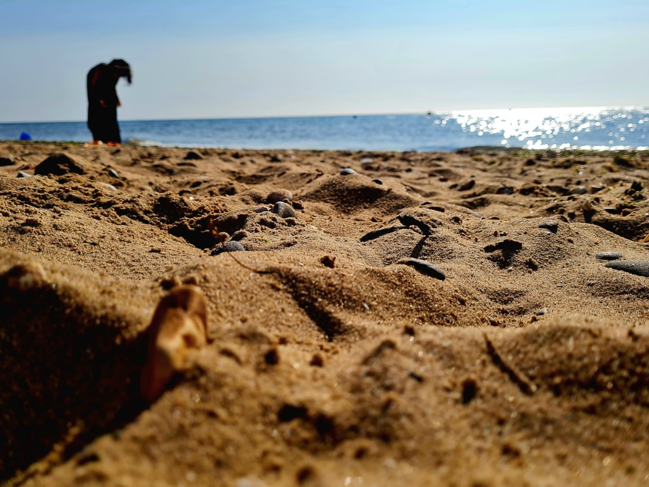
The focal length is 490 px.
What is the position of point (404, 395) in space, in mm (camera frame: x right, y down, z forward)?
(194, 368, 1182)

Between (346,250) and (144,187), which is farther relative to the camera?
(144,187)

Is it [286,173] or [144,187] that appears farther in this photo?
[286,173]

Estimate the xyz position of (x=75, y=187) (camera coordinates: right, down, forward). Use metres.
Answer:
(-1.78, -0.40, 3.49)

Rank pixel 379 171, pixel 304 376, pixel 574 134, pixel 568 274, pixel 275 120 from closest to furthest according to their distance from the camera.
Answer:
pixel 304 376 < pixel 568 274 < pixel 379 171 < pixel 574 134 < pixel 275 120

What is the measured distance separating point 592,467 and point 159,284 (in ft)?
4.57

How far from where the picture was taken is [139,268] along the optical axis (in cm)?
239

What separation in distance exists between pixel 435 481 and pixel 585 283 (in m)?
1.95

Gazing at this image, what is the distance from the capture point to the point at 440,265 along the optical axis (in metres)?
2.59

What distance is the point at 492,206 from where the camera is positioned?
169 inches

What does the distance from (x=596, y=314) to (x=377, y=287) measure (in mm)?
995

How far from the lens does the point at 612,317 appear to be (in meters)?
2.12

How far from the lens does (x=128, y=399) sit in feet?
3.80

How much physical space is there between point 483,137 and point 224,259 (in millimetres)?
23254

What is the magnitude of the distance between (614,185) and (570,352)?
4588 mm

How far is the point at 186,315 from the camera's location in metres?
1.26

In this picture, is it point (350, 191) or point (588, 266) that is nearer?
point (588, 266)

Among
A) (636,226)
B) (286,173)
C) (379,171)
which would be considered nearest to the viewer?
(636,226)

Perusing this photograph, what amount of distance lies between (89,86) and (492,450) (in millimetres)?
9602

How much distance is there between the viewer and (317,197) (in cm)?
421

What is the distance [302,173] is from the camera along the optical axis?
17.3ft

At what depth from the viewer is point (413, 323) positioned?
1.89 m

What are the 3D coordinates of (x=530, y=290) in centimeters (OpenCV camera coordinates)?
(102, 23, 242)
